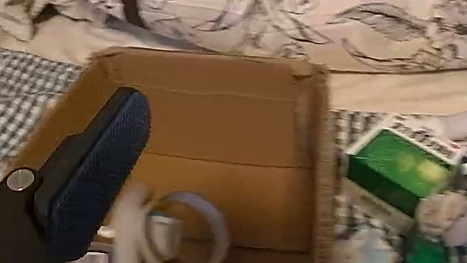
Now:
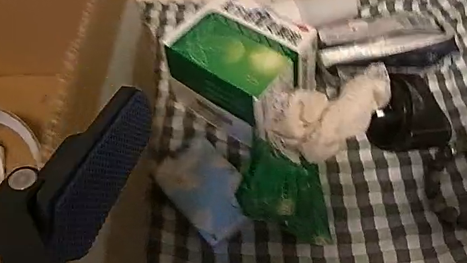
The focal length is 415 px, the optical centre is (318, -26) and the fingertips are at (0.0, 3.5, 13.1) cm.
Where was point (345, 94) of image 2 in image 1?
out of view
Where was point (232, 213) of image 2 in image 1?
out of view
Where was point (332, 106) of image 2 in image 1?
out of view
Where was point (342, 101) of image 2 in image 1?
out of view
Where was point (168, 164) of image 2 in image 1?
[341, 244]
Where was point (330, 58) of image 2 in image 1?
out of view
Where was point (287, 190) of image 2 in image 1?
out of view
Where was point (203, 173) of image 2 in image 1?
[368, 252]
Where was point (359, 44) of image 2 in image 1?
out of view
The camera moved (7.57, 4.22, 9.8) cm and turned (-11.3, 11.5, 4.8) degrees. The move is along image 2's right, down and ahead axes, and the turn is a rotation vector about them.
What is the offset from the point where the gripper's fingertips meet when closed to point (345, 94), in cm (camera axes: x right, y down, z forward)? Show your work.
Match in image 1: out of view, so can't triangulate
Estimated depth ≈ 27.9 cm
Right of the camera ≈ 1.8 cm
Down from the camera ≈ 8.3 cm
Offset = (right, down, depth) - fingertips = (1.8, 8.3, 27.9) - (0.0, 3.5, 13.1) = (1.8, 4.8, 14.8) cm
Between the fingers? no
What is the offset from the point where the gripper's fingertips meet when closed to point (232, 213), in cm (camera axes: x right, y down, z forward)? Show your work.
Match in image 1: out of view, so can't triangulate
Estimated depth ≈ 23.6 cm
Right of the camera ≈ -5.7 cm
Down from the camera ≈ 15.7 cm
Offset = (right, down, depth) - fingertips = (-5.7, 15.7, 23.6) - (0.0, 3.5, 13.1) = (-5.7, 12.2, 10.5) cm
Between the fingers? no
